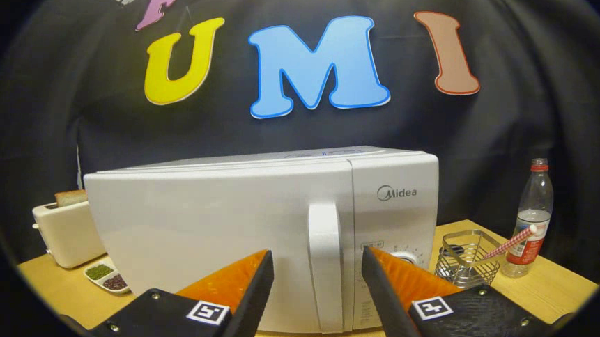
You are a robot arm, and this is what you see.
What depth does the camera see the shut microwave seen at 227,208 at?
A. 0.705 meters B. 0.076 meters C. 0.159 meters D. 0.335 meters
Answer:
C. 0.159 meters
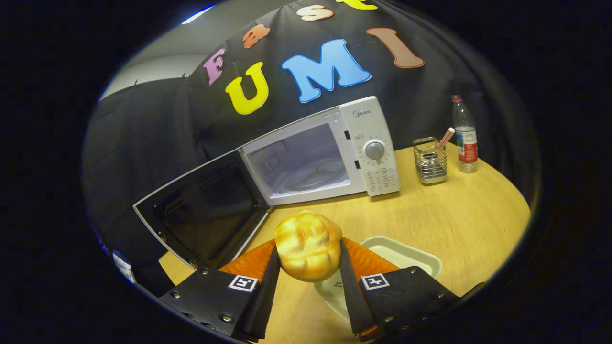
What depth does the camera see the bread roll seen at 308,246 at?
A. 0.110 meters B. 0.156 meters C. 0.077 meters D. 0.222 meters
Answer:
A. 0.110 meters
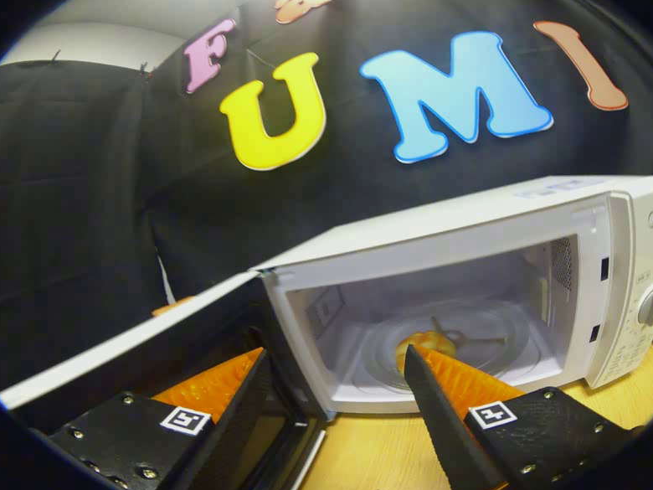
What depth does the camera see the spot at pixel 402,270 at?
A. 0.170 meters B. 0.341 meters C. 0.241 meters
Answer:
A. 0.170 meters
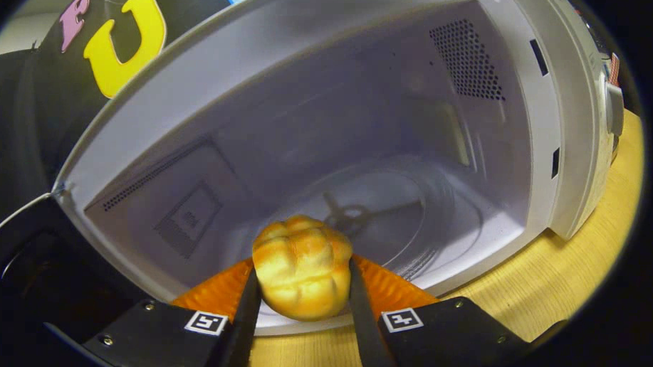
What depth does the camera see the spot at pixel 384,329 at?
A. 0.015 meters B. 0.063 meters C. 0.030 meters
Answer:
B. 0.063 meters
